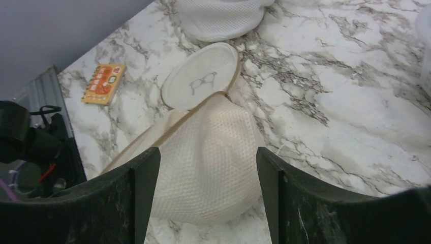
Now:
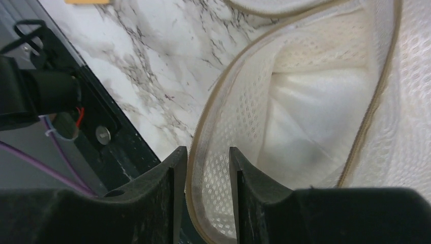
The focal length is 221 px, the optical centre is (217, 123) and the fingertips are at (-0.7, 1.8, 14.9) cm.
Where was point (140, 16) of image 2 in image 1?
[121, 112]
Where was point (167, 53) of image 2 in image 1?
[129, 133]
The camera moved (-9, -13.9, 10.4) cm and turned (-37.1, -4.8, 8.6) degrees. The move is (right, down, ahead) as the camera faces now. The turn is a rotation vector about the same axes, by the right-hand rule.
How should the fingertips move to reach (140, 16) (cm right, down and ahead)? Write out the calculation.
Same point in image 1: (121, 112)
Lens distortion: small
Corrected for the turn = (121, 112) rotated by (37.1, 4.8, -8.6) degrees = (108, -38)
Parallax in y = -38 - 16 = -54 px
Pixels from centre = -38 - 123 = -161 px
Depth = (focal length * move down - pixels from centre * move ahead) / parallax = (221 * (-13.9) - (-161) * 10.4) / (-54) = (-3071.9 - (-1674.4)) / (-54) = -1397.5 / (-54) = 25.9 cm
Right of the camera ~ -9.1 cm
Down from the camera ~ -12.7 cm
Offset = (right, down, depth) - fingertips = (-9.1, -12.7, 25.9) - (-0.7, 1.8, 14.9) = (-8.4, -14.5, 11.0) cm
Between the fingers? no
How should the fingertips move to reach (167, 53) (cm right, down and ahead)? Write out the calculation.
Same point in image 1: (129, 133)
Lens distortion: small
Corrected for the turn = (129, 133) rotated by (37.1, 4.8, -8.6) degrees = (127, -10)
Parallax in y = -10 - 53 = -63 px
Pixels from centre = -10 - 123 = -133 px
Depth = (focal length * move down - pixels from centre * move ahead) / parallax = (221 * (-13.9) - (-133) * 10.4) / (-63) = (-3071.9 - (-1383.2)) / (-63) = -1688.7 / (-63) = 26.8 cm
Right of the camera = (x - centre x) * depth / focal length = (167 - 217) * 26.8 / 221 = -6.1 cm
Down from the camera = (y - centre y) * depth / focal length = (53 - 123) * 26.8 / 221 = -8.5 cm
Offset = (right, down, depth) - fingertips = (-6.1, -8.5, 26.8) - (-0.7, 1.8, 14.9) = (-5.4, -10.3, 11.9) cm
Between the fingers? no
